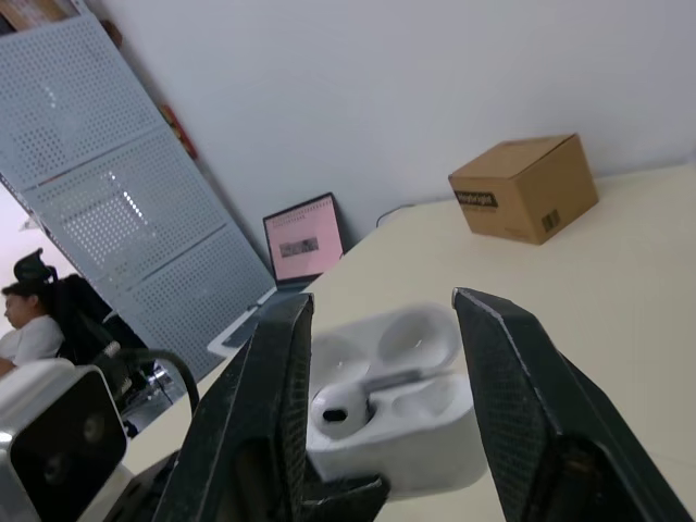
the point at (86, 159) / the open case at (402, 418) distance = 128.1cm
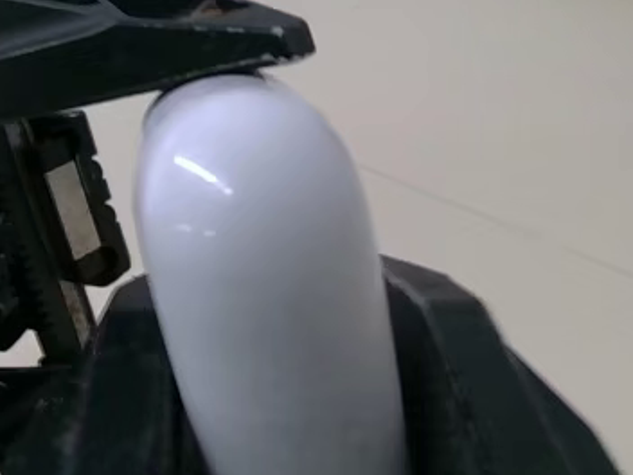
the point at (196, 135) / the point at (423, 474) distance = 4.0cm
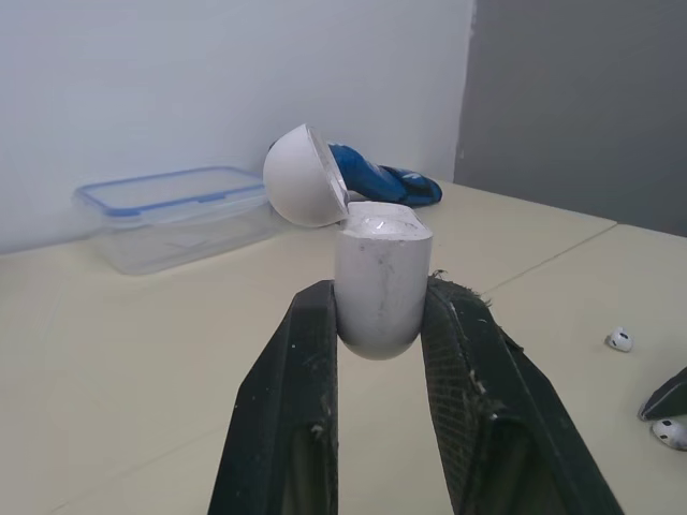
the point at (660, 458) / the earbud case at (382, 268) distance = 25.0cm
